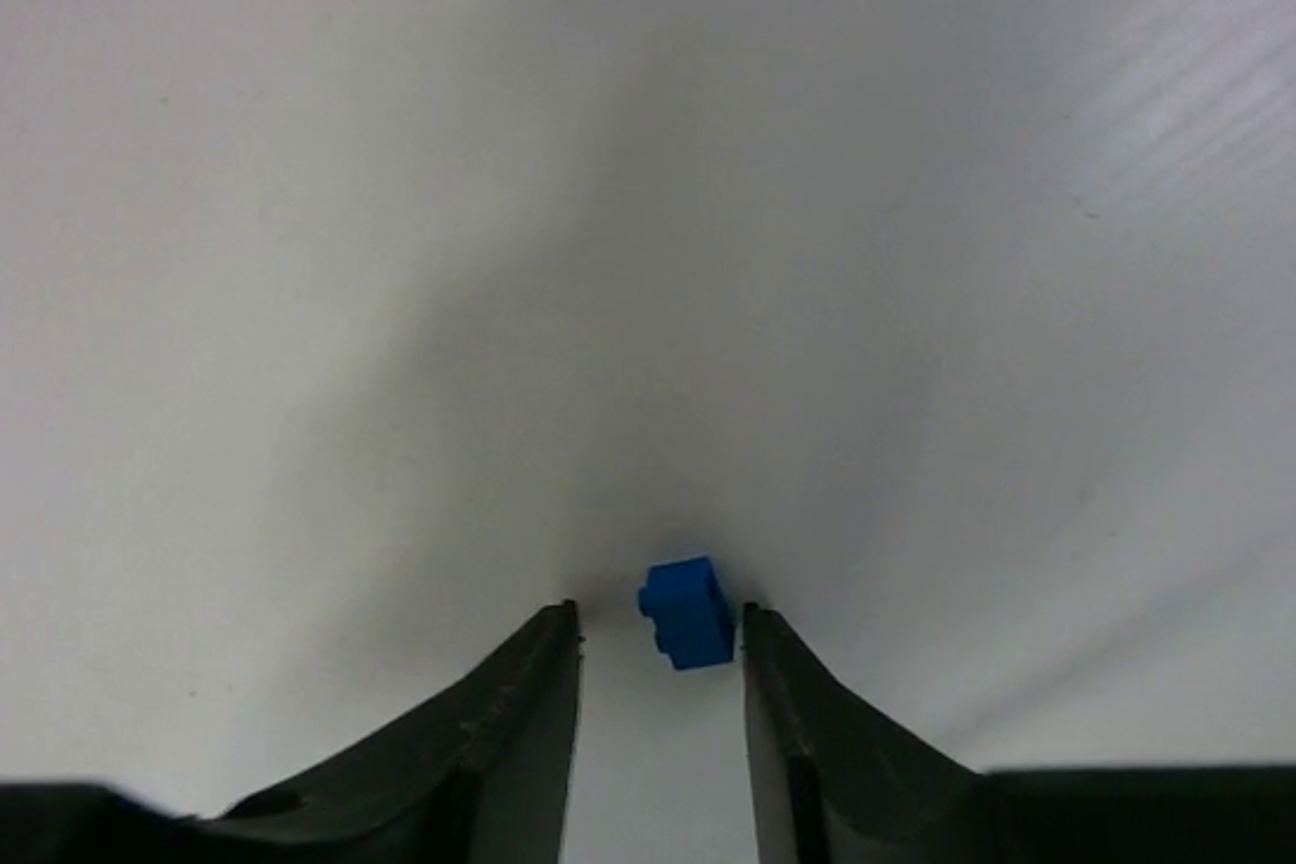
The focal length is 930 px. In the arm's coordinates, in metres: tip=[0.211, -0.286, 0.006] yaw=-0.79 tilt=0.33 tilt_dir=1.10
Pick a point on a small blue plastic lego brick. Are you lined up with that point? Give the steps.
Small blue plastic lego brick: pixel (682, 596)
Where the gripper would land: (657, 624)
Error right in the picture ≈ 0.005 m
Error up in the picture ≈ 0.009 m
Picture right, in the arm's axes = (cos(yaw), sin(yaw)) = (cos(-0.79), sin(-0.79)) = (0.704, -0.710)
Picture up, in the arm's axes = (-sin(yaw), cos(yaw)) = (0.710, 0.704)
Move = error right × picture right + error up × picture up = 0.005 × (0.704, -0.710) + 0.009 × (0.710, 0.704) = (0.010, 0.003) m
New position = tip + move = (0.211, -0.286) + (0.010, 0.003) = (0.221, -0.283) m
Distance to move = √(0.010² + 0.003²) = 0.010 m
Lined up (within 0.02 m)? 0.010 < 0.02, so yes
